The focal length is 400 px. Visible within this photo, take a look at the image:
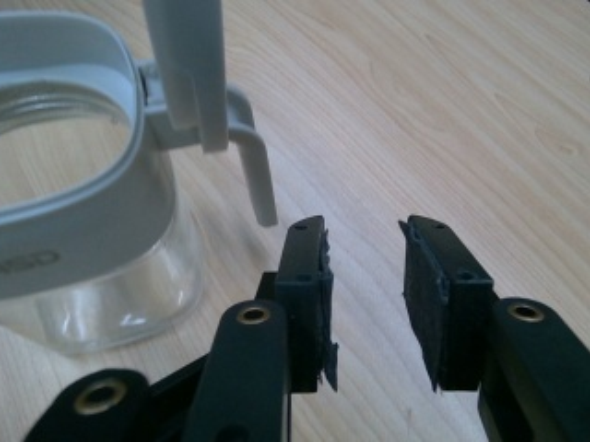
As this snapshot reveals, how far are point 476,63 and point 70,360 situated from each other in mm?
318

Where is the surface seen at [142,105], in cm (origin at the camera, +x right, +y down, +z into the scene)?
(-4.1, -3.2, 11.4)

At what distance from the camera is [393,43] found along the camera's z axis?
0.989 feet

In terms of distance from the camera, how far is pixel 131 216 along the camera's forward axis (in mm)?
113

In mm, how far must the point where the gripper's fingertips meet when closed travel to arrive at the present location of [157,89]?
73

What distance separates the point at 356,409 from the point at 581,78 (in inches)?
11.96

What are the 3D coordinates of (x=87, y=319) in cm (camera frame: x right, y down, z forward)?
(-8.7, 4.2, 17.8)

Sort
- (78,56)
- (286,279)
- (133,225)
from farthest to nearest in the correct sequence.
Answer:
(78,56)
(133,225)
(286,279)

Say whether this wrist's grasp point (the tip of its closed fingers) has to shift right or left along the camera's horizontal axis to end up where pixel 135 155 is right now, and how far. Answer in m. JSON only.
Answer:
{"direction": "left", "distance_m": 0.060}

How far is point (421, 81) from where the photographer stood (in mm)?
281

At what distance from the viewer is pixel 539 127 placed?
10.37 inches

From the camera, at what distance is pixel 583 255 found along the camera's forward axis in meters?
0.21

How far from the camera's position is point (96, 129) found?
0.803 ft

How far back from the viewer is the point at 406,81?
0.28 metres

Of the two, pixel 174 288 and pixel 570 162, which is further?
pixel 570 162

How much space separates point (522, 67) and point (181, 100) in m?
0.30

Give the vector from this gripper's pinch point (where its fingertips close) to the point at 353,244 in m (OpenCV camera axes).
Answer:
(0.012, 0.006, 0.102)

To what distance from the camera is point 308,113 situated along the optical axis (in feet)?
0.85

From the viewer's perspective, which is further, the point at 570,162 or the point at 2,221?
the point at 570,162

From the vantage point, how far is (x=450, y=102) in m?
0.27

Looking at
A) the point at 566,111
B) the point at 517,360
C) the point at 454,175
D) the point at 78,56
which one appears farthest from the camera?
the point at 566,111

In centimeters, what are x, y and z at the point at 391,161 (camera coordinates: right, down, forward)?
(6.0, -3.7, 24.3)

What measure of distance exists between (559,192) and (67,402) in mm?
269

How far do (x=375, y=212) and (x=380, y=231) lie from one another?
0.47 inches

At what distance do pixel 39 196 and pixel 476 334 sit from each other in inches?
8.85

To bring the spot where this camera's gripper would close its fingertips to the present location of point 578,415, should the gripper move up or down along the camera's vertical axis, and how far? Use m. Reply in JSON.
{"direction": "down", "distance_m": 0.018}

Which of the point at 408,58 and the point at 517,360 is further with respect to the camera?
the point at 408,58
